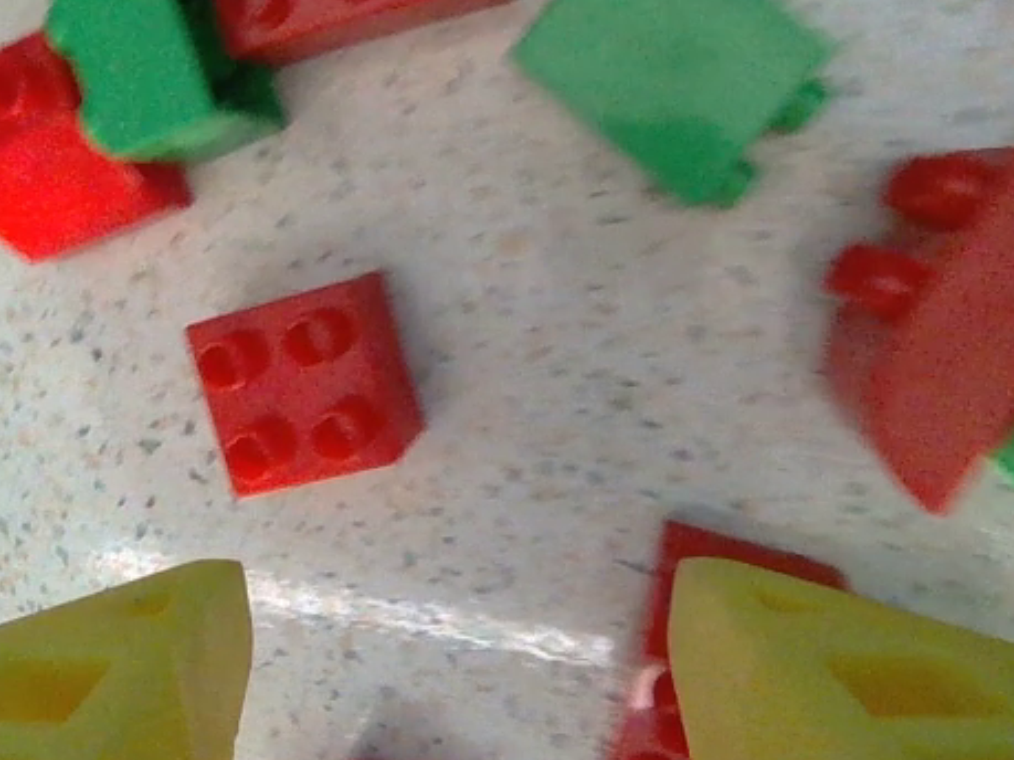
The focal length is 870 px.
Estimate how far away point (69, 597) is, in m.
0.181
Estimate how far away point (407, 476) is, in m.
0.164
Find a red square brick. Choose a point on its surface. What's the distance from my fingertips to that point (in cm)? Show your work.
Where the fingertips would meet: pixel (457, 601), depth: about 9.3 cm
Red square brick: pixel (303, 383), depth: about 14.5 cm
Ahead = object depth - fingertip depth = 14.5 - 9.3 = 5.2 cm
Right of the fingertips: about -2.5 cm
Down from the fingertips: about -1.7 cm
Straight-line distance = sqrt(ahead^2 + right^2 + down^2) = sqrt(5.2^2 + (-2.5)^2 + (-1.7)^2) = 6.0 cm
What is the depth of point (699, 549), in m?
0.150
